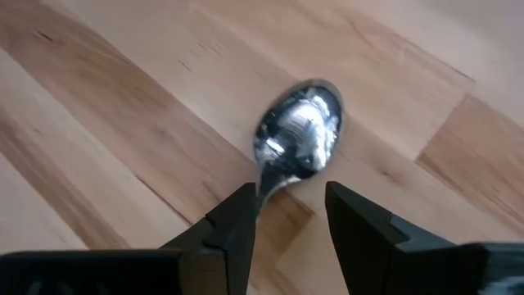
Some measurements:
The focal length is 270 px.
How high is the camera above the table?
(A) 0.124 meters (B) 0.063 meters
A
